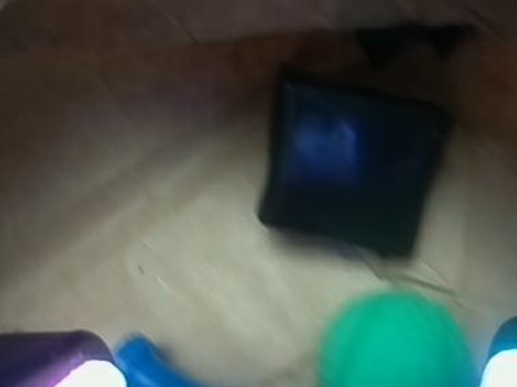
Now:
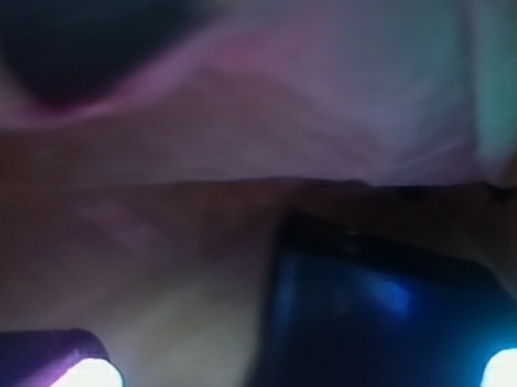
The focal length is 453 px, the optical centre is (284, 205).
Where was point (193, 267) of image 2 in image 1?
[211, 130]
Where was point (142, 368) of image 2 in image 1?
[180, 208]
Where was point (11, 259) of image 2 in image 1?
[73, 126]
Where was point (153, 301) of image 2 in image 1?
[183, 158]
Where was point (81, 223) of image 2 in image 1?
[123, 96]
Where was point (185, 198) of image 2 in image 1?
[201, 74]
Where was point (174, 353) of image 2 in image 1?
[203, 195]
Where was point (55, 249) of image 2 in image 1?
[105, 118]
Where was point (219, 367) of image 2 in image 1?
[239, 203]
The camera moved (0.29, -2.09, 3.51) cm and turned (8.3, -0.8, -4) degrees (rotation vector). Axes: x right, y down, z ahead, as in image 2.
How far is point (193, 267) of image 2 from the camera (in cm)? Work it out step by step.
Same point in image 1: (211, 130)
Lens distortion: small
Corrected for the turn = (211, 130) rotated by (-8.3, 0.8, 4) degrees = (222, 192)
Shift in y = 192 - 267 = -75 px
Pixels from centre = 192 - 205 = -13 px
Depth = (focal length · move down - pixels from centre · move ahead) / shift = (453 · (-2.09) - (-13) · 3.51) / (-75) = (-946.77 - (-45.63)) / (-75) = -901.14 / (-75) = 12.0 cm
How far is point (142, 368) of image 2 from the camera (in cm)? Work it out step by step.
Same point in image 1: (180, 208)
Lens distortion: small
Corrected for the turn = (180, 208) rotated by (-8.3, 0.8, 4) degrees = (183, 267)
Shift in y = 267 - 368 = -101 px
Pixels from centre = 267 - 205 = 62 px
Depth = (focal length · move down - pixels from centre · move ahead) / shift = (453 · (-2.09) - 62 · 3.51) / (-101) = (-946.77 - 217.62) / (-101) = -1164.39 / (-101) = 11.5 cm
